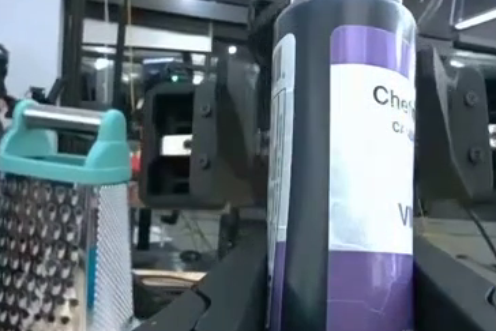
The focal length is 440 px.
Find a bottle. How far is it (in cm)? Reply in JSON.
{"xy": [339, 319], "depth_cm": 7.7}
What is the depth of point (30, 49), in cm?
306.1
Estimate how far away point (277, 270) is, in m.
0.081
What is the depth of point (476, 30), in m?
4.722
